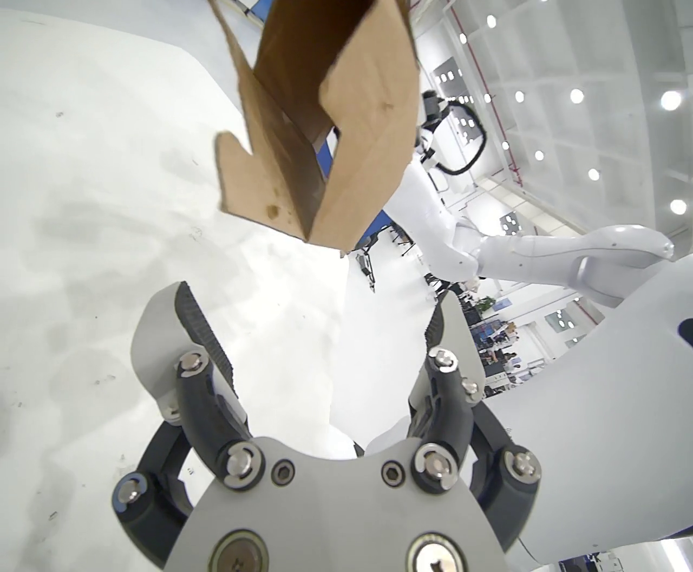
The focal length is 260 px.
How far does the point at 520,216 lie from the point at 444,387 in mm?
8386

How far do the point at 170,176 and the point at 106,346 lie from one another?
23.2 cm

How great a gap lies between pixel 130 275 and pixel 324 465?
0.819ft

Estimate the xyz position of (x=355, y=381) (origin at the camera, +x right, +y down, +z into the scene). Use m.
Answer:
(0.155, 0.765, 2.231)

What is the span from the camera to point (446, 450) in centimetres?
6.4

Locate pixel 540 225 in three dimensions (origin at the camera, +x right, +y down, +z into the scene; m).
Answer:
(5.136, -1.720, 6.355)

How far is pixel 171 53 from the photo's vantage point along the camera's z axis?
17.40 inches

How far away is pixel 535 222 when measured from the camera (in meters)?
6.446

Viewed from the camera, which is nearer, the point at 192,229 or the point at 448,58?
the point at 192,229

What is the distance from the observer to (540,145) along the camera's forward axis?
5899mm

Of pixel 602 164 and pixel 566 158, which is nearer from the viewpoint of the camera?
pixel 602 164

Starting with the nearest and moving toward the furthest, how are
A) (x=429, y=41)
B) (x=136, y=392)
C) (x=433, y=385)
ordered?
1. (x=433, y=385)
2. (x=136, y=392)
3. (x=429, y=41)

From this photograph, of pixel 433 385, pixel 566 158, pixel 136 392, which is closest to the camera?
pixel 433 385

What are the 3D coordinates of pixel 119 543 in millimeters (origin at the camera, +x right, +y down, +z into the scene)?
(-131, 151, 137)

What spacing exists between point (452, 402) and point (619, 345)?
364 millimetres

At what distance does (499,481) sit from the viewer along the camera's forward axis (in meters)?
0.066

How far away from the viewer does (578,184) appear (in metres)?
5.427

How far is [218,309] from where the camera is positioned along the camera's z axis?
0.287 m

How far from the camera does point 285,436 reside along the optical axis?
0.278 meters

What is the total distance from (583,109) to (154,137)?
7.014 meters

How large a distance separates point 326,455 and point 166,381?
29.2 cm

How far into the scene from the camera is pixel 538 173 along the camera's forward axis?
252.28 inches

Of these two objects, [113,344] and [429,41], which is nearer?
[113,344]
